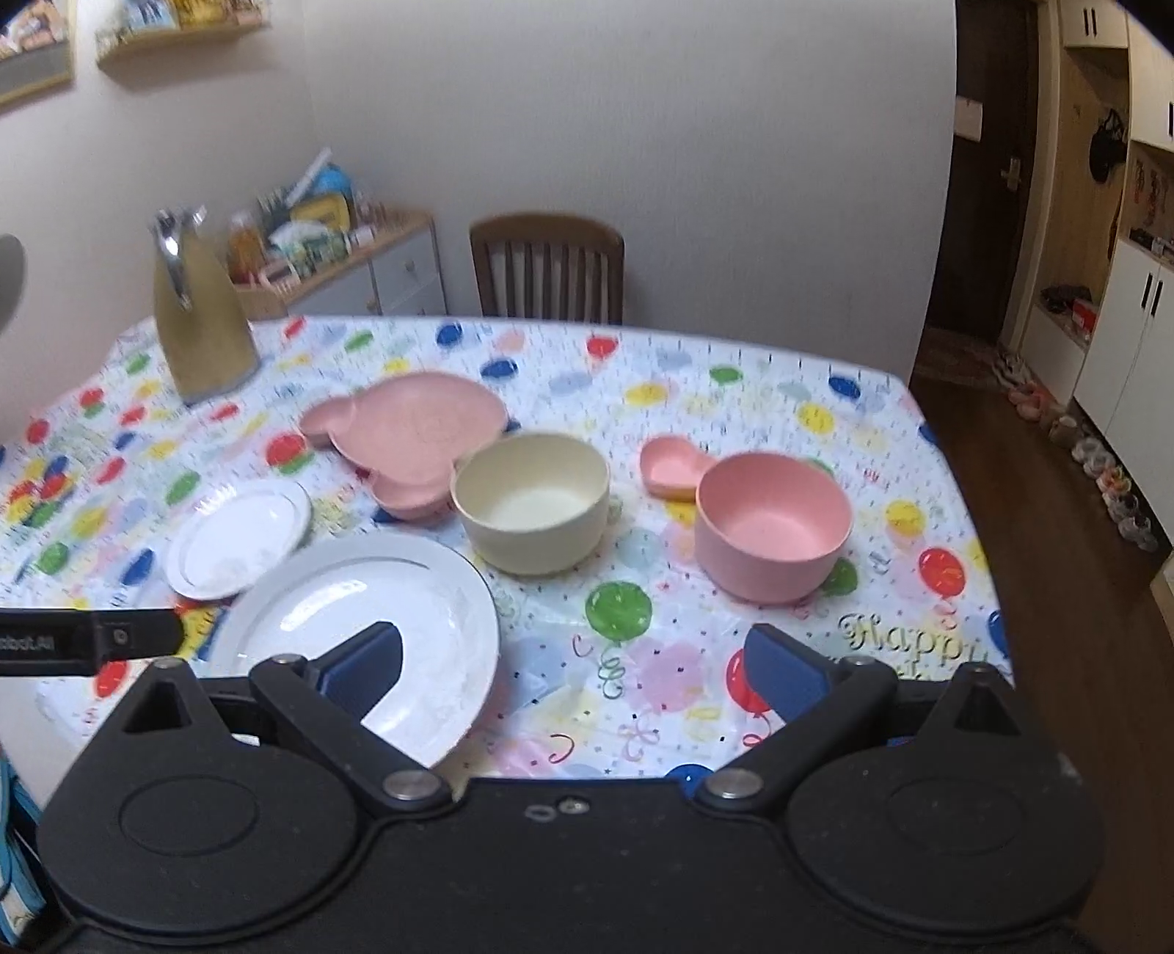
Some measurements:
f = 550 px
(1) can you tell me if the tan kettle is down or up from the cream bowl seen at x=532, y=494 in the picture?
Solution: Up.
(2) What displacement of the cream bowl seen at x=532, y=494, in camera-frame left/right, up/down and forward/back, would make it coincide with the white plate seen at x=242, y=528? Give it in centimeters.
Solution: 27.3 cm to the left, 3.0 cm down and 0.3 cm back.
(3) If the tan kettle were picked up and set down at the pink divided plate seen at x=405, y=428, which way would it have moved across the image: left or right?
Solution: Right.
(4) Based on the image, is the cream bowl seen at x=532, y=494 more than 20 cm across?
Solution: No.
